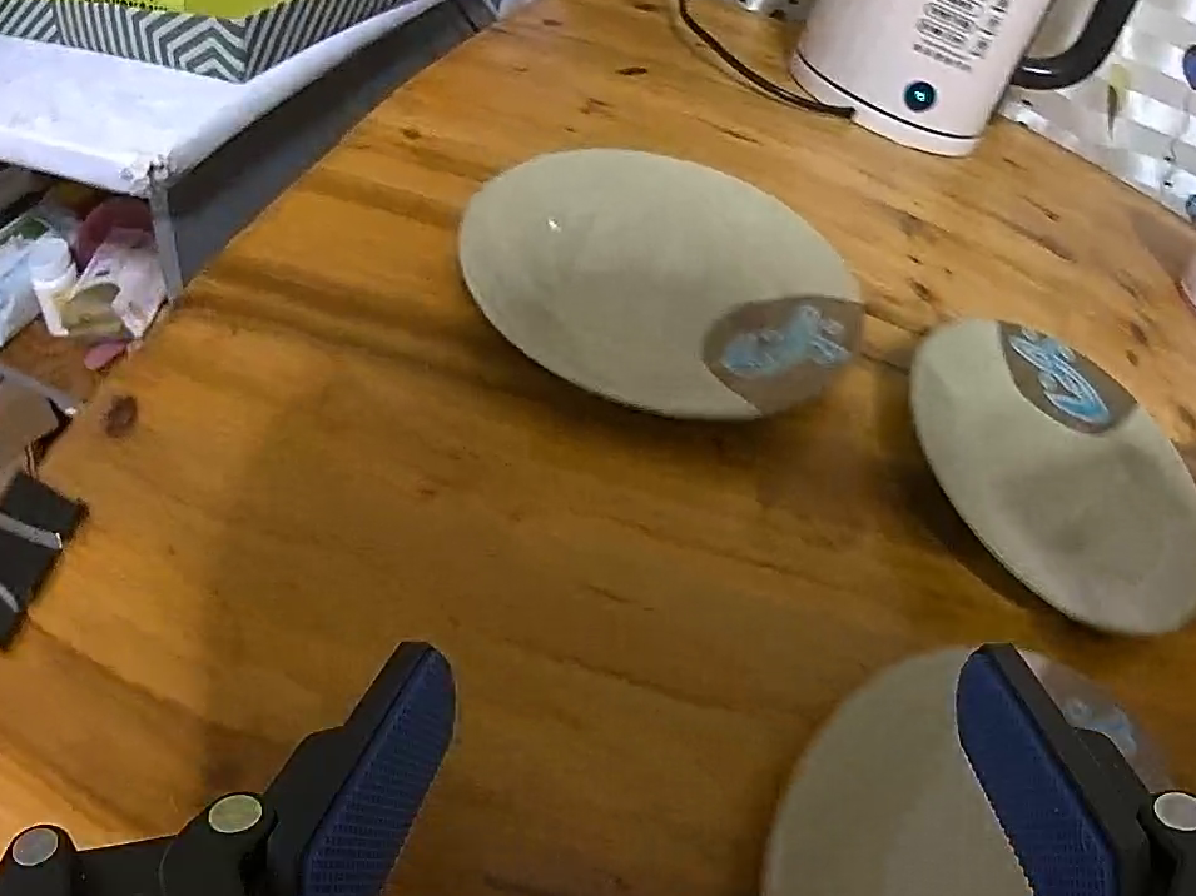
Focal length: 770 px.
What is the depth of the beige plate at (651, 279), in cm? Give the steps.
True size ~ 14.6 cm
Edge pixels: (463, 217), (857, 348)
Apparent size = sqrt((857 - 463)**2 + (348 - 217)**2) = 415 px
Depth = focal length * true size / apparent size = 770 * 14.6 / 415 = 27.1 cm
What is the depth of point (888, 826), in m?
0.17
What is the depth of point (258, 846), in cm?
6.4
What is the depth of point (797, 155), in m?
0.40
